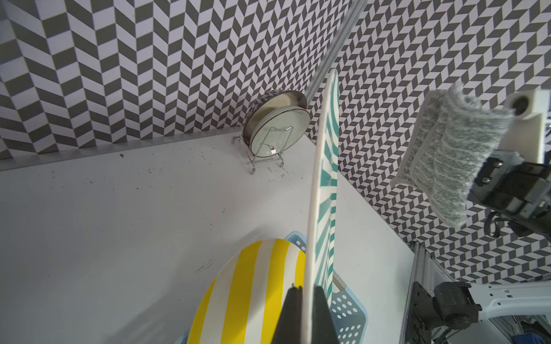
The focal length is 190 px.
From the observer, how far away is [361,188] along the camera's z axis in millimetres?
789

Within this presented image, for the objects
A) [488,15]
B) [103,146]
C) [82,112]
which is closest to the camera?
[82,112]

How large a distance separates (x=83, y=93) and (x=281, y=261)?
405 millimetres

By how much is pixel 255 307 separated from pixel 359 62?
71.7 centimetres

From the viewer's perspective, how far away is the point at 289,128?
50.0 centimetres

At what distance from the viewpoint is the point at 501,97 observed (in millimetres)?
495

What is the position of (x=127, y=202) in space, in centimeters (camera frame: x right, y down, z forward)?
(-29.8, 3.2, 35.1)

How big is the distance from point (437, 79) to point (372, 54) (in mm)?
200

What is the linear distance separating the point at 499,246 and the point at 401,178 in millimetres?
579

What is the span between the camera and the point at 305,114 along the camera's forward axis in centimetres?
48.1

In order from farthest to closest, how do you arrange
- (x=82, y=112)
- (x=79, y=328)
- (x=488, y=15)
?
(x=488, y=15)
(x=82, y=112)
(x=79, y=328)

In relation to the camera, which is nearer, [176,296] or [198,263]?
[176,296]

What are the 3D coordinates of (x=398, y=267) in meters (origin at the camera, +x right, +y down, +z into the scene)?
(0.346, 0.250, 0.628)

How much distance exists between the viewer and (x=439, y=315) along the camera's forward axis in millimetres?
466

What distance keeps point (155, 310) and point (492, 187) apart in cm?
48.7

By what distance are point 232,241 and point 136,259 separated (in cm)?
15.8

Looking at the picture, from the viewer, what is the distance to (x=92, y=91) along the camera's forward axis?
314 mm

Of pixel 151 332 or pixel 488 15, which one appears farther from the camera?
pixel 488 15

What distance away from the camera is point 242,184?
50.8 centimetres

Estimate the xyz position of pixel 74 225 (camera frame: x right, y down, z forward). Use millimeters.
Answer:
(-334, 59, 297)

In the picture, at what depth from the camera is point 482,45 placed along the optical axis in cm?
48.6

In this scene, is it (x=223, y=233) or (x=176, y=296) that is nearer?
(x=176, y=296)

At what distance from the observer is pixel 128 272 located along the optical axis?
0.966ft
